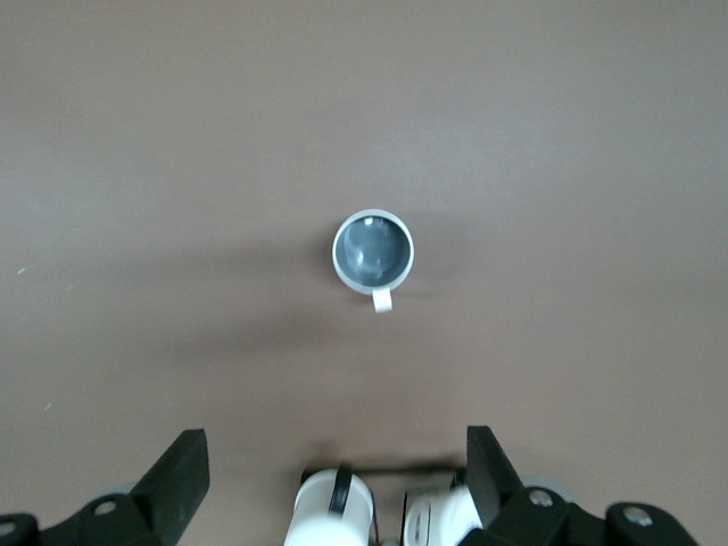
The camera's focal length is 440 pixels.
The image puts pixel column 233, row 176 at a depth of 52.9cm.
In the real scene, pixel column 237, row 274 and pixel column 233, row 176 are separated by 12.0cm, point to point.
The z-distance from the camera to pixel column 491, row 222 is 53.0cm.
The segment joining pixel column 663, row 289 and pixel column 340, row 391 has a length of 42.3cm.
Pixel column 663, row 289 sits 53.7cm from the camera.
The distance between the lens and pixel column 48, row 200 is 54.1cm.
